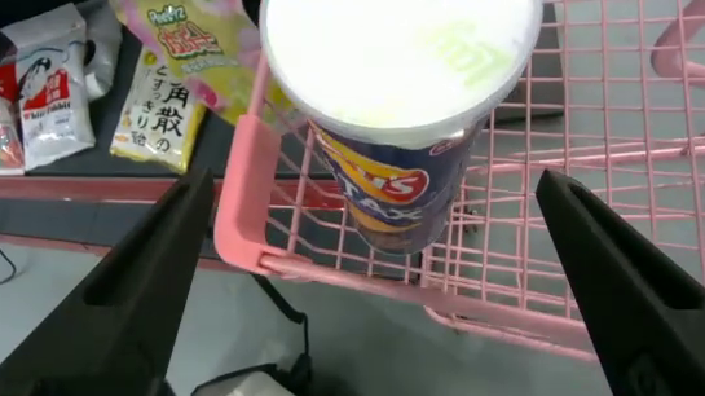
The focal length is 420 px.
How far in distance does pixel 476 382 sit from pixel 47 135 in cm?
82.6

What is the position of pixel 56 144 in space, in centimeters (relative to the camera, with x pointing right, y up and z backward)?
(-41.1, 7.4, -57.9)

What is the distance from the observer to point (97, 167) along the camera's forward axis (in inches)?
22.28

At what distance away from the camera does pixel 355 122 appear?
0.334 feet

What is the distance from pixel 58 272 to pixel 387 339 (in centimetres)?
94.0

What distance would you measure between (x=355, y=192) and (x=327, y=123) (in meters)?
0.065

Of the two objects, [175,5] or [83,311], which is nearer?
[83,311]

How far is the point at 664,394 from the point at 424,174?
0.251 feet

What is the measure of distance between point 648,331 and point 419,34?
0.078 meters

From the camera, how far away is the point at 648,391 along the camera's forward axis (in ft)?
0.266

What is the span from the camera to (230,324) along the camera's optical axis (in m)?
1.001

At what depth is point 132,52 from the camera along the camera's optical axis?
1.995 ft

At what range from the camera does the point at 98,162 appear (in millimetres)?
567

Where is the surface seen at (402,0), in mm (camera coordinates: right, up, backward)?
(12, 49, -107)

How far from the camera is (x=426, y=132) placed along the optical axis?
101 mm

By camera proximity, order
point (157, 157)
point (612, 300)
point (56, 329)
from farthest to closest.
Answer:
point (157, 157) > point (612, 300) > point (56, 329)

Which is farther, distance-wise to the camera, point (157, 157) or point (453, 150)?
point (157, 157)

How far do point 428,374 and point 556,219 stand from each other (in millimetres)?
816

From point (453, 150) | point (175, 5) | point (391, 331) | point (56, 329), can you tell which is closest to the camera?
point (56, 329)

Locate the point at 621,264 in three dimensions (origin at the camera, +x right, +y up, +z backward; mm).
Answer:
(55, -14, -88)

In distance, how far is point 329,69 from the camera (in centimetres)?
10.5

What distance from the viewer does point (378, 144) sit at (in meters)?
0.108

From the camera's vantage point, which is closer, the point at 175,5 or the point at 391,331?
the point at 175,5
